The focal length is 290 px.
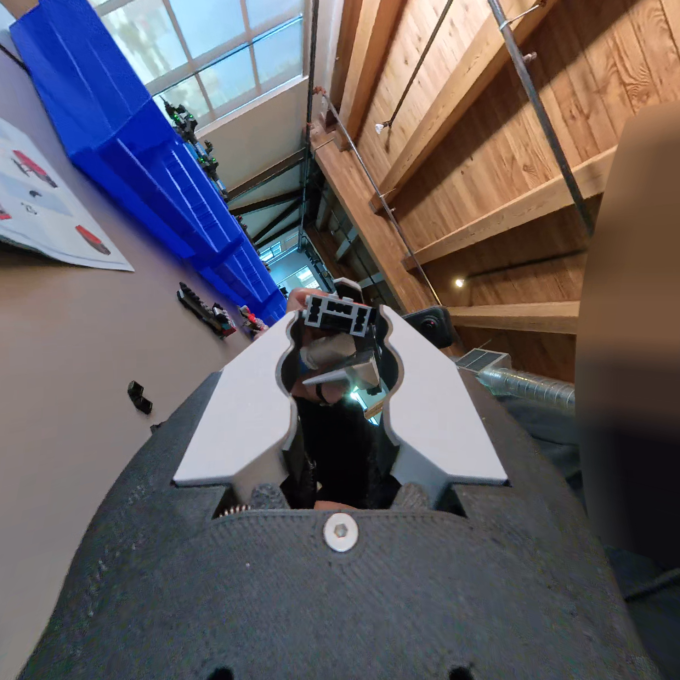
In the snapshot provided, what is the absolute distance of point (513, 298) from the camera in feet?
12.461

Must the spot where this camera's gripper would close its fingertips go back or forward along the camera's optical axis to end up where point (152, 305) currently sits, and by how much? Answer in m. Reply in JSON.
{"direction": "forward", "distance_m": 0.111}

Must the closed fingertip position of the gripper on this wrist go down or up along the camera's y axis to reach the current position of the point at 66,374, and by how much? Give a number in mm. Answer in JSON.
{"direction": "down", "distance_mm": 32}

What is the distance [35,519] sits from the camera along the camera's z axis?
0.092 m

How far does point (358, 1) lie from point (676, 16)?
2975 mm

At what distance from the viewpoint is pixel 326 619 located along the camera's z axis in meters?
0.041

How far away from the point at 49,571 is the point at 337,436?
30.7cm

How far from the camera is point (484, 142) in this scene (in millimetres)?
2890

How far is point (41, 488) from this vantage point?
3.89 inches

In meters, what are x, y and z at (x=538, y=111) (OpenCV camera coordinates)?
(1.244, -1.430, 1.785)

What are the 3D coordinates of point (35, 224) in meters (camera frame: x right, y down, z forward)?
(-0.187, -0.071, 0.175)

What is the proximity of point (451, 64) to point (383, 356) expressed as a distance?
386.4 centimetres

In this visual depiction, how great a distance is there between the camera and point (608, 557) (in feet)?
0.722

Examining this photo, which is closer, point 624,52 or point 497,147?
point 624,52

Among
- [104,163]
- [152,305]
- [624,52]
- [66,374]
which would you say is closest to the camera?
[66,374]

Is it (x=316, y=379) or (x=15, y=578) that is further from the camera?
(x=316, y=379)

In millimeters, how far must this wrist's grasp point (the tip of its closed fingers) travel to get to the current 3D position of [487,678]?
132

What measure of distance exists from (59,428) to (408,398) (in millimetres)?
140

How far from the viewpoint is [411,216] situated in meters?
4.753

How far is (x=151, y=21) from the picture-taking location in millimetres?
2463

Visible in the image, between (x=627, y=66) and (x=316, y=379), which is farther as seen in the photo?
(x=627, y=66)

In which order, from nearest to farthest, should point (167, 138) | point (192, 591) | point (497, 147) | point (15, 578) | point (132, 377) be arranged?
point (192, 591), point (15, 578), point (132, 377), point (167, 138), point (497, 147)

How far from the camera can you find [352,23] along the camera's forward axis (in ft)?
10.828

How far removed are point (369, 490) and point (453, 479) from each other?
35.5 cm

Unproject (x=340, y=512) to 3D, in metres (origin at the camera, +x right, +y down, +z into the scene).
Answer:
(0.000, 0.032, 0.053)

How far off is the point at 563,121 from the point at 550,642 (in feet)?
10.618

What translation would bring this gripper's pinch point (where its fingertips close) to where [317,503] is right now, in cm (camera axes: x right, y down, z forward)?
(-2.7, 21.4, 19.4)
